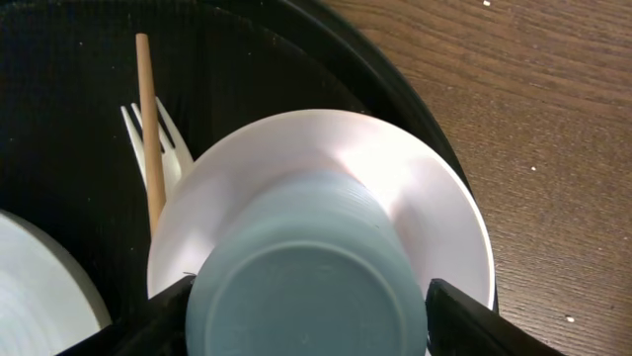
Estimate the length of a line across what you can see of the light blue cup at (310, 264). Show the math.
Real size ≈ 4.9 cm
Endpoints: (204, 264), (408, 264)
Apparent size = 408 - 204 = 204 px
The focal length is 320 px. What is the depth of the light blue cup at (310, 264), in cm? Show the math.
Depth = focal length × real size / apparent size = 320 × 4.9 / 204 = 7.7 cm
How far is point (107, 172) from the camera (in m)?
0.158
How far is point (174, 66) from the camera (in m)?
0.156
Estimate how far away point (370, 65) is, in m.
0.139
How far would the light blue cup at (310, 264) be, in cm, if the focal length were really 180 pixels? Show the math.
Depth = focal length × real size / apparent size = 180 × 4.9 / 204 = 4.3 cm
